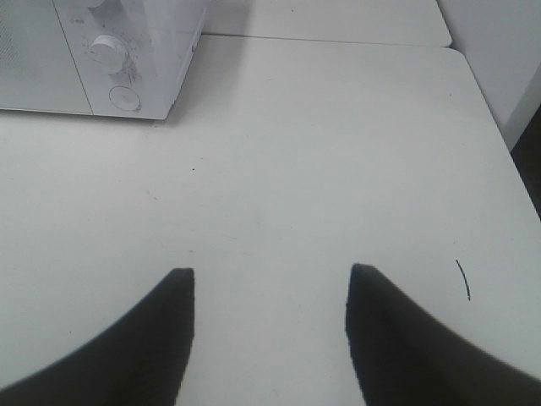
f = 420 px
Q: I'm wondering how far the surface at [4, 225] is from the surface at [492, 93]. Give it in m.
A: They're about 0.617 m apart.
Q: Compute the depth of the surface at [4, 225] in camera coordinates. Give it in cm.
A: I'd say 43.9 cm.
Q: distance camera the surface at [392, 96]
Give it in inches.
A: Approximately 23.7 in.
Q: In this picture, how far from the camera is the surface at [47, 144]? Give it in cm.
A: 51.9 cm.
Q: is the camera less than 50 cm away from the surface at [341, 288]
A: Yes.
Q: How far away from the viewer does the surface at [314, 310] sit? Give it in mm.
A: Estimated at 386 mm.
